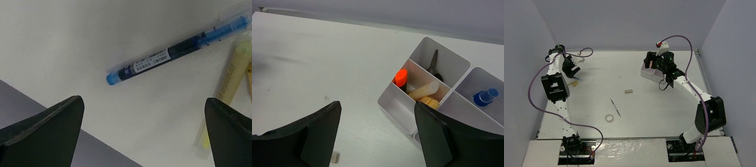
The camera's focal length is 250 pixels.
Operator: How deep is the blue pen @ <177, 49> relative to the fingertips, in the gripper's pointing direction, in cm? Format: JSON
Robot: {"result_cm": 3.8}
Operator: Right or left: which way to slide the gripper toward the yellow bar @ <233, 77>? Format: JSON
Robot: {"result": "right"}
Operator: How far do the fingertips need to slide left or right to match up with the blue pen @ <177, 49>, in cm? Format: JSON Positive means right.
Robot: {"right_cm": 2.2}
